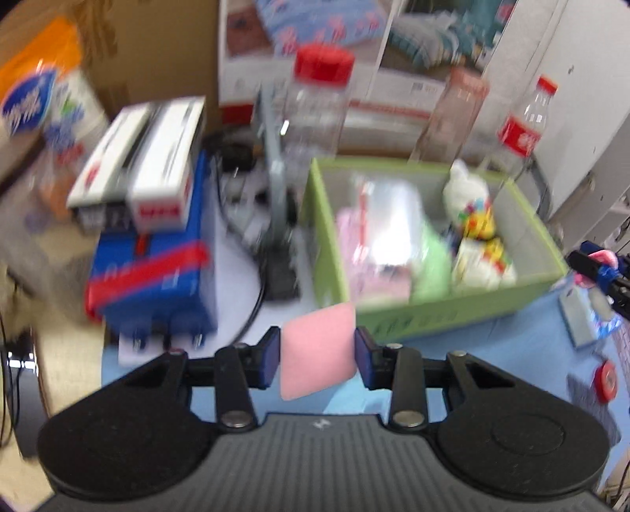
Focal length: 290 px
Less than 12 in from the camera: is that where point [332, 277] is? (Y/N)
Y
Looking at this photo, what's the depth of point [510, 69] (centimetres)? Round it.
36
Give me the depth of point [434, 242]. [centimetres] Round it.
28
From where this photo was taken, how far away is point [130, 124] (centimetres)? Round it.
22
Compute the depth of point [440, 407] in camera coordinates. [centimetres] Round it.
26
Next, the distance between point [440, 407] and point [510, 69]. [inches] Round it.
22
